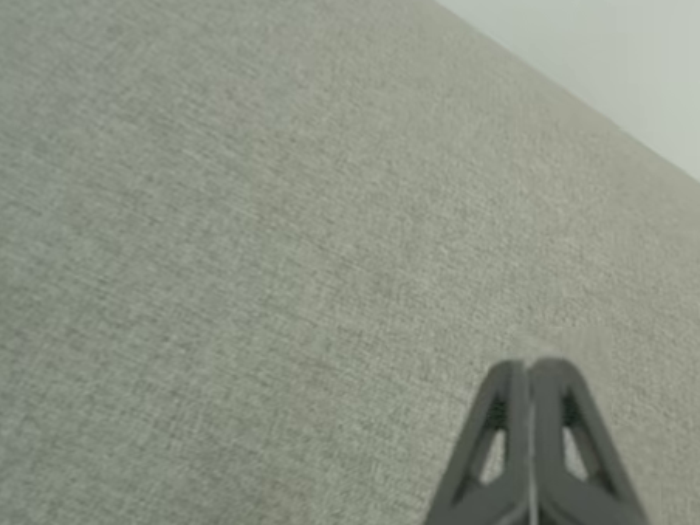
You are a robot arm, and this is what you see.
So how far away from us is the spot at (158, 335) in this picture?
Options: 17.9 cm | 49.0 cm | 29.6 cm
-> 17.9 cm
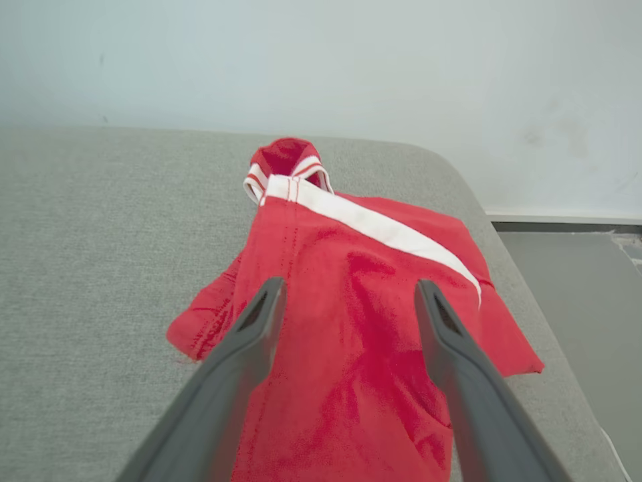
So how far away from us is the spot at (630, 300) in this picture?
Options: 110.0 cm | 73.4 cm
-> 73.4 cm
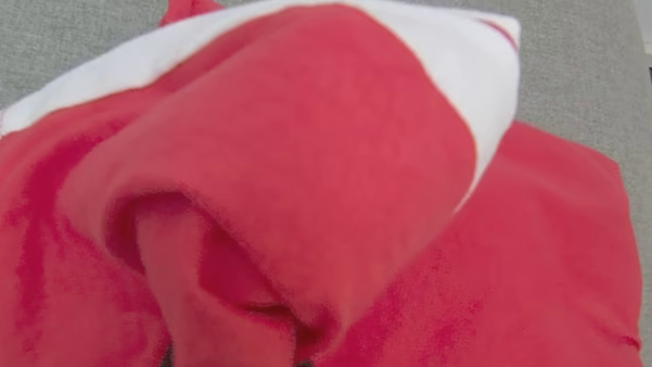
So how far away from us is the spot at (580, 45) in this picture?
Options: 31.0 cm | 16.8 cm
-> 31.0 cm
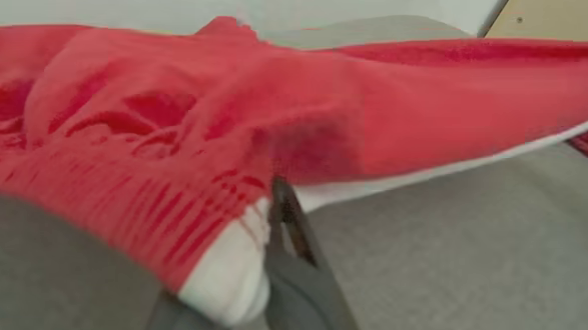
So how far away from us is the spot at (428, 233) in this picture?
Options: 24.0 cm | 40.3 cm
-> 24.0 cm
